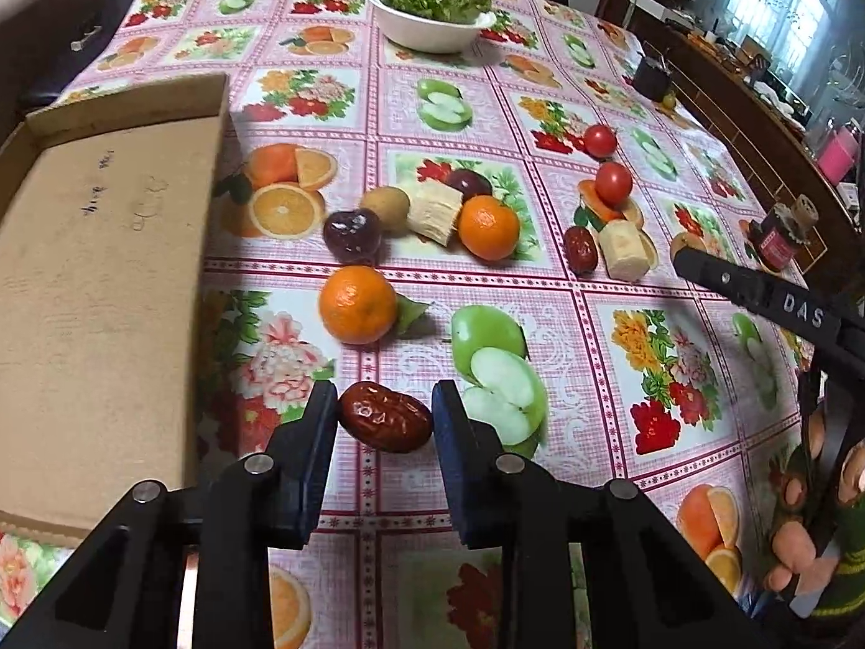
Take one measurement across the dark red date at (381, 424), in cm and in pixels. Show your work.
Actual span ≈ 2.0 cm
Edge pixels: (372, 449), (395, 391)
Span in pixels = sqrt((395 - 372)^2 + (449 - 391)^2) = 62 px
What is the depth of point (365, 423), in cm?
11.1
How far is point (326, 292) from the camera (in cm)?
16.2
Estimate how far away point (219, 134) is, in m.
0.197
